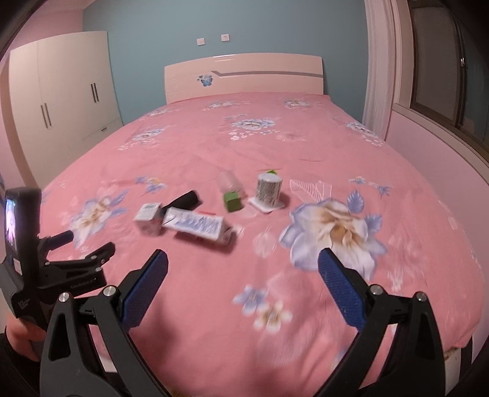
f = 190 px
required jaw opening for the box located at (211,228) (mm) = 39
camera proximity the box located at (211,228) vs the pale headboard = box
